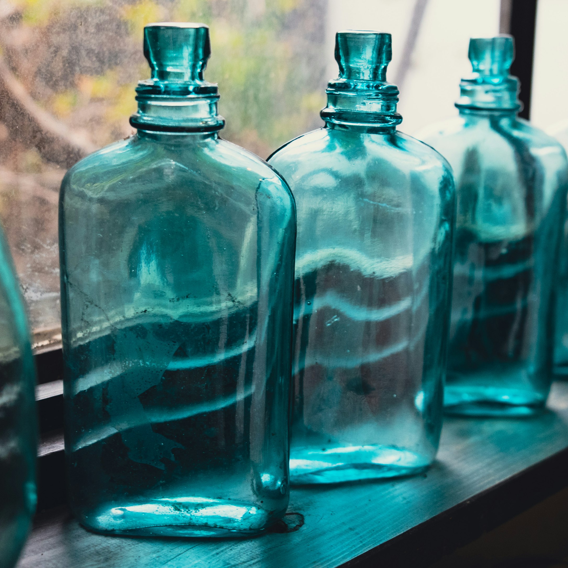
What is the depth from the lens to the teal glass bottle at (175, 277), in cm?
44.4
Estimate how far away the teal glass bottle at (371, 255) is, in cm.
51.5
